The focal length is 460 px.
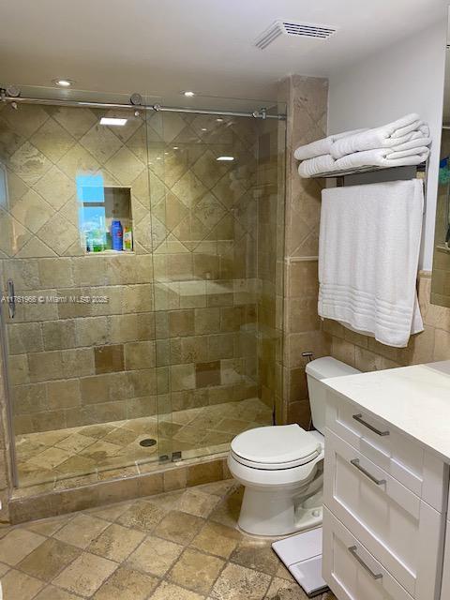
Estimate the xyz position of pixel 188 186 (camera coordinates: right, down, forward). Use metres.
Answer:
(-0.23, -0.72, 2.89)

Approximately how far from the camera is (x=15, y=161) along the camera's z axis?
2842 millimetres

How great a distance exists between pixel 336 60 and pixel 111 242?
1.79 m

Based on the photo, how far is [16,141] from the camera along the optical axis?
2.83 m

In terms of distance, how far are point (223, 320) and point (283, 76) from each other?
1.53 meters

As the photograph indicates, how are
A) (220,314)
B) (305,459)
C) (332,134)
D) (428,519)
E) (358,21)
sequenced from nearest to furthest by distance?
(428,519) < (358,21) < (305,459) < (332,134) < (220,314)

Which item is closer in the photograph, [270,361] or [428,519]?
[428,519]

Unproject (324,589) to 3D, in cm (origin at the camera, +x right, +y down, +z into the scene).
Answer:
(40, 117, 185)

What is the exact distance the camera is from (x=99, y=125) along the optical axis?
2.96m

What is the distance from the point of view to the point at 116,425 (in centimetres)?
324

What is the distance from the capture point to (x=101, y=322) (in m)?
3.20

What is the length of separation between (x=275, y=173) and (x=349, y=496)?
6.11 ft

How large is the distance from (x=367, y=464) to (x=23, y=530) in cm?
176

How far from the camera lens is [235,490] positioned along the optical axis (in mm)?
2551

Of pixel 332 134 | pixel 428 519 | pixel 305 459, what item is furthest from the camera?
pixel 332 134

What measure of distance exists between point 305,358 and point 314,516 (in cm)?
87

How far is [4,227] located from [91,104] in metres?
0.94

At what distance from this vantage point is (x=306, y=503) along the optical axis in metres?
2.33

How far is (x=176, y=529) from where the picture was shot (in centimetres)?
225

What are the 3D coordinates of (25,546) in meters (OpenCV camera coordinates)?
(-0.94, 1.16, 2.15)

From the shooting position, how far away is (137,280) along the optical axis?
322 cm

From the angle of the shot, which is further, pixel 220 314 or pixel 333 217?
pixel 220 314
